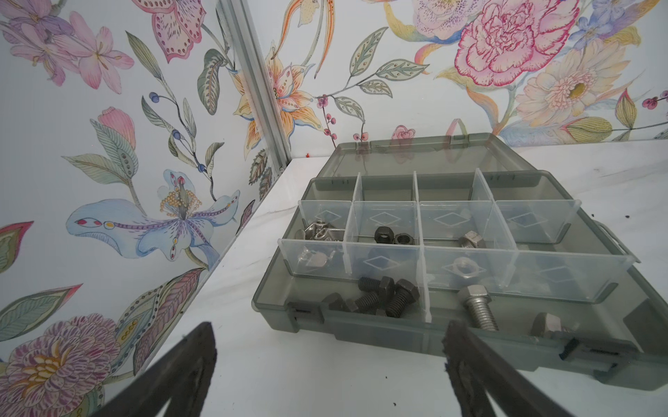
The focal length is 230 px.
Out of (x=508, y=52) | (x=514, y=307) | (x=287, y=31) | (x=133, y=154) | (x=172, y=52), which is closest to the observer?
(x=514, y=307)

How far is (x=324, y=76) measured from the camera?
46.7cm

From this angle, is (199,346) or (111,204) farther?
(111,204)

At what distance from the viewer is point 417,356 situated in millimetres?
198

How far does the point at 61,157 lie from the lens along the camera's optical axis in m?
0.221

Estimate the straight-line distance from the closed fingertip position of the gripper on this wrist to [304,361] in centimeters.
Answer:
14.5

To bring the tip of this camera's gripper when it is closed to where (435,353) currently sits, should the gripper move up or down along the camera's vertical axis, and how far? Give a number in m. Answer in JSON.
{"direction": "down", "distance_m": 0.065}

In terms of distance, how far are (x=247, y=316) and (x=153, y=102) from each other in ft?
0.907

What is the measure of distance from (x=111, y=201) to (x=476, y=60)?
21.94 inches

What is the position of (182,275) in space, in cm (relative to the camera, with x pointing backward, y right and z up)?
(-34.1, -21.5, -9.9)

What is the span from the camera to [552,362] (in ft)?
0.541

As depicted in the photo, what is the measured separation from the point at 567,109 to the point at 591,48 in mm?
84

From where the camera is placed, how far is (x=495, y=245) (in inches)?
9.14

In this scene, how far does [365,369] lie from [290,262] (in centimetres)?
12.3

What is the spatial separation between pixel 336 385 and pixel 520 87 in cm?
50.5

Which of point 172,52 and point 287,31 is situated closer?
point 172,52

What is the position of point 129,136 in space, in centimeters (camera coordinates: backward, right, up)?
(-27.5, -23.7, 7.3)

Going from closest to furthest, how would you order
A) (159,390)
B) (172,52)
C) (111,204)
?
1. (159,390)
2. (111,204)
3. (172,52)

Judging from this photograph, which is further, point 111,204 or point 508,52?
point 508,52

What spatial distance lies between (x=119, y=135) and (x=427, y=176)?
1.217ft

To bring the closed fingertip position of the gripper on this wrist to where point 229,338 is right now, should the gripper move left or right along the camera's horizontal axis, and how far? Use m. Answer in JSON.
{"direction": "left", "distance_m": 0.102}

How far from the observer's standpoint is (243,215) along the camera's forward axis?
46.8cm

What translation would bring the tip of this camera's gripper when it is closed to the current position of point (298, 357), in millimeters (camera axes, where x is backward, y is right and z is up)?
(-120, -28, -82)

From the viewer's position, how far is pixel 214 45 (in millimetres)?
392

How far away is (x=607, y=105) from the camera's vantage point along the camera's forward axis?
388 mm

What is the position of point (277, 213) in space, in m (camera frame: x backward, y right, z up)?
(-0.391, -0.088, -0.016)

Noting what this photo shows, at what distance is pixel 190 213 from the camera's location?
1.165 ft
